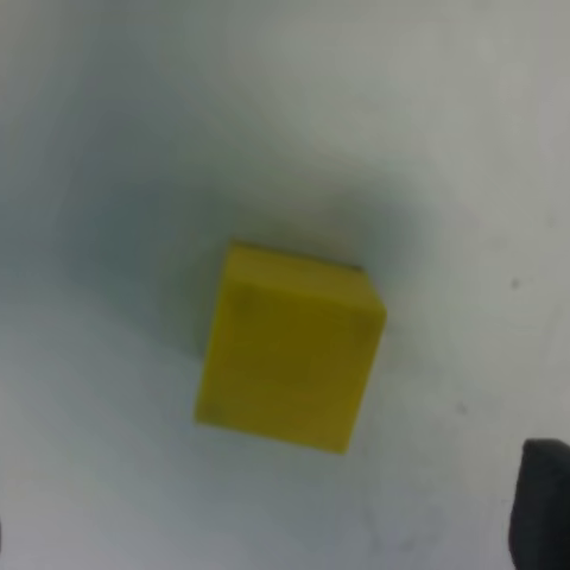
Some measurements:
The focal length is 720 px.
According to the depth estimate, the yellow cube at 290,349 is 6 inches from the camera.
